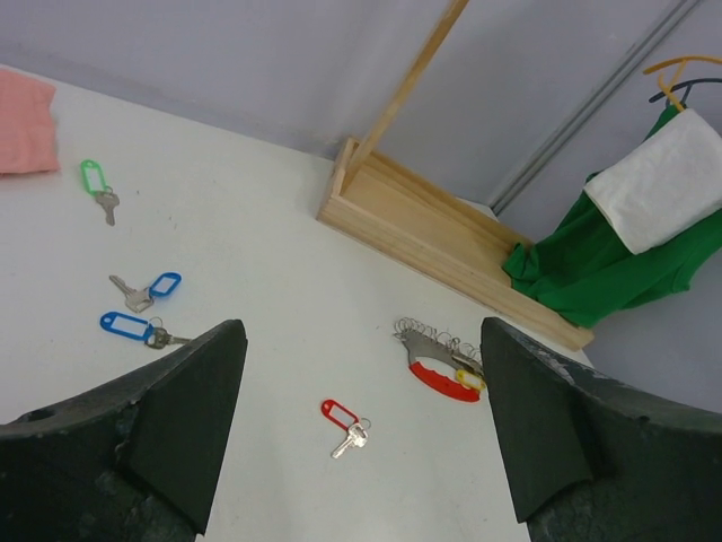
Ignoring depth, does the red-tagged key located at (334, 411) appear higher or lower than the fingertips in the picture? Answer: lower
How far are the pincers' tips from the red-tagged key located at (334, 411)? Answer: 36.8 cm
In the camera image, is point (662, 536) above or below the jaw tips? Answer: below
